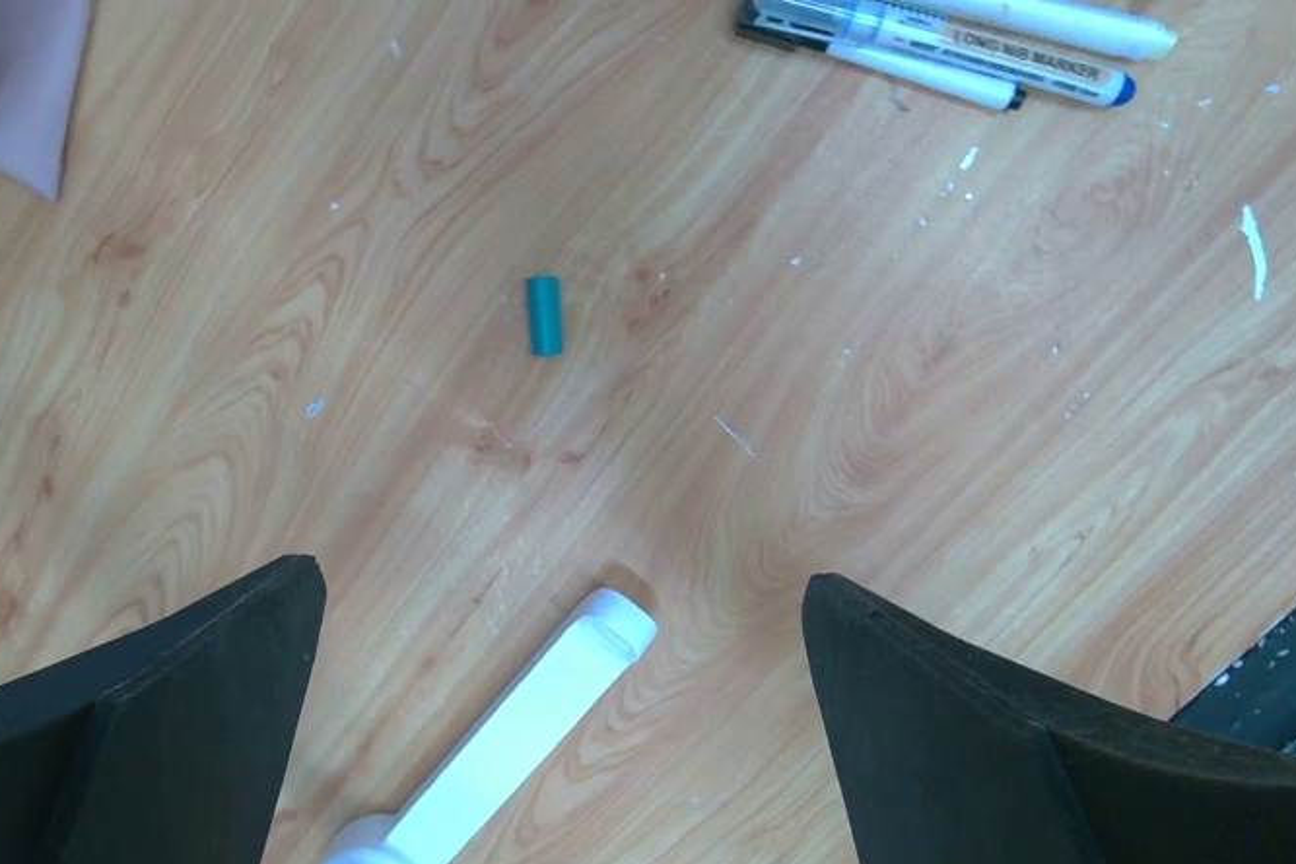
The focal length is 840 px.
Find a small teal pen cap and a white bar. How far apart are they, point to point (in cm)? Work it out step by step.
Small teal pen cap: at (543, 290), depth ≈ 32.4 cm
White bar: at (599, 645), depth ≈ 33.7 cm
Offset across the image ≈ 14.2 cm
Depth offset = 33.7 - 32.4 = 1.3 cm
Distance = √(offset across the image² + depth offset²) = √(14.2² + 1.3²) = 14.3 cm
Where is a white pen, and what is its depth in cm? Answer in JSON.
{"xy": [1001, 63], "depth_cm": 28.7}
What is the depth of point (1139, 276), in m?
0.305
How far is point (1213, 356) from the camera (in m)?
0.307
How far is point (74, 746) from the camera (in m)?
0.076
